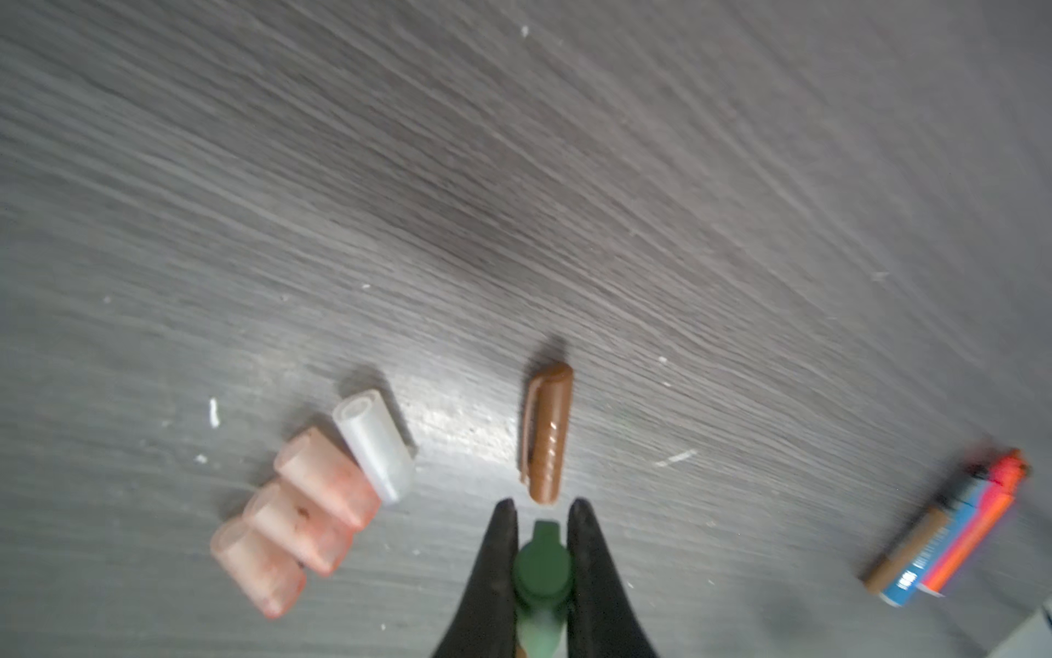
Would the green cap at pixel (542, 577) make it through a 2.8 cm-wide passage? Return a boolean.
True
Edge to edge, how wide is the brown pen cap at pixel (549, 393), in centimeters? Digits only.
1.8
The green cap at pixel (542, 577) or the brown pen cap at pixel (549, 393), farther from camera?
brown pen cap
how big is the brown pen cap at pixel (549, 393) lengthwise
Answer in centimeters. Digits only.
5.5
